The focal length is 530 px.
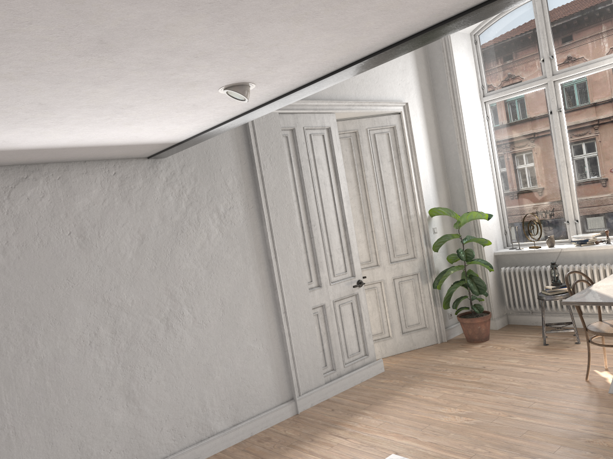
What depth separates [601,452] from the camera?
3.37m

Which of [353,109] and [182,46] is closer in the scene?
[182,46]

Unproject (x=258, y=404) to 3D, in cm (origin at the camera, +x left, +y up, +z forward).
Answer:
(42, -150, 468)

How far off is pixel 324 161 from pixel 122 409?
3.01 m

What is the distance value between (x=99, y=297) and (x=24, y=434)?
999 millimetres

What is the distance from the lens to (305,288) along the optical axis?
5.13 meters

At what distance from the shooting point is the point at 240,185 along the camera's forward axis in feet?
15.6

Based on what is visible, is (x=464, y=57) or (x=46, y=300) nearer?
(x=46, y=300)

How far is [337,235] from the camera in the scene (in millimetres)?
5529

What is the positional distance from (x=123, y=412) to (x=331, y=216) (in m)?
2.72

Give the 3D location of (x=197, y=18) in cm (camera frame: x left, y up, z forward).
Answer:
(34, 67, 165)

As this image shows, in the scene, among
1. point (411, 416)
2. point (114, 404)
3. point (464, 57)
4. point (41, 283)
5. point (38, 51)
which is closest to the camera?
point (38, 51)

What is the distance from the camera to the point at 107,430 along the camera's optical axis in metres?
3.83

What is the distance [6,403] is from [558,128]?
6.01 metres

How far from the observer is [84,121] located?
269 centimetres

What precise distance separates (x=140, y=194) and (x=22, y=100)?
199 centimetres

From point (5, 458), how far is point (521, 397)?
3859 millimetres

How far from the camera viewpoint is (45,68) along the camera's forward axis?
6.09ft

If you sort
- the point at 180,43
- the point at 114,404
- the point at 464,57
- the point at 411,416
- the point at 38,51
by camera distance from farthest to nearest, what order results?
the point at 464,57, the point at 411,416, the point at 114,404, the point at 180,43, the point at 38,51

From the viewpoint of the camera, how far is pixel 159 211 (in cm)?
423

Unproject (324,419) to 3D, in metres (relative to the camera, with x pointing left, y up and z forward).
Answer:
(-0.16, -1.63, 4.67)

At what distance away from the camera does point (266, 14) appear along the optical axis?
1.71 m

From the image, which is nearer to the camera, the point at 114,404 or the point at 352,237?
the point at 114,404
